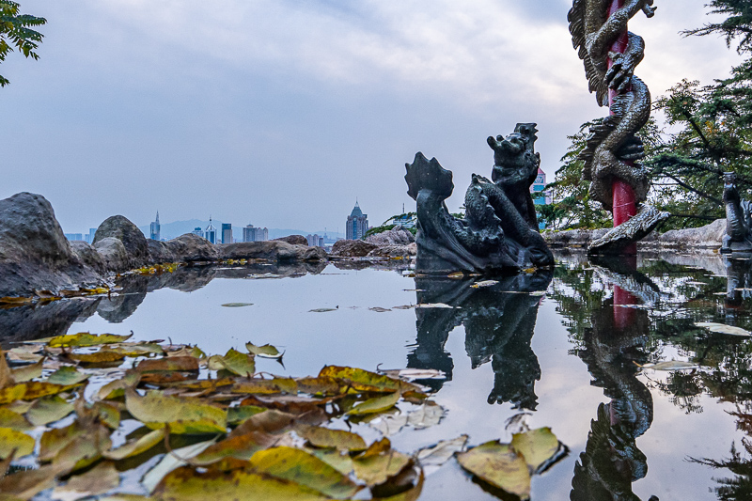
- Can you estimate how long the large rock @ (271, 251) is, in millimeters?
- 923 mm.
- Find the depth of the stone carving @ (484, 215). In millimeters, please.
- 2471 mm.
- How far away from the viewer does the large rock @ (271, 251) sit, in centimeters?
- 437.9 cm.
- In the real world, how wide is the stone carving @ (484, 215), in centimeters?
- 75.8 cm.
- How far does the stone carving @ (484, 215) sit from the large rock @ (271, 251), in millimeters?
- 2379 mm.
